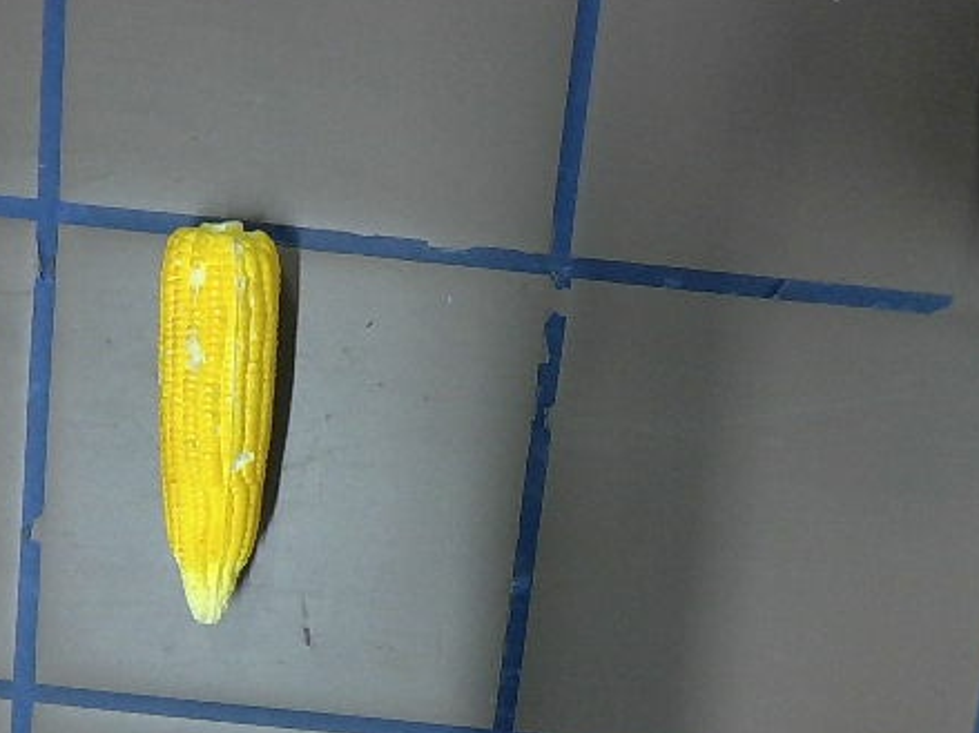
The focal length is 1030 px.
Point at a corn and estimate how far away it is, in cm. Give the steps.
Pixel: (219, 290)
Endpoints: (201, 620), (222, 224)
Apparent size = √((222 − 201)² + (620 − 224)²) = 397 px
Real size ≈ 18.6 cm
Distance from the camera = focal length × real size ÷ apparent size = 1030 × 18.6 ÷ 397 = 48.3 cm
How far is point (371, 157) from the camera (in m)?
0.475
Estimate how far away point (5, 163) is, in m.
0.476
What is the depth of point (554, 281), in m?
0.483
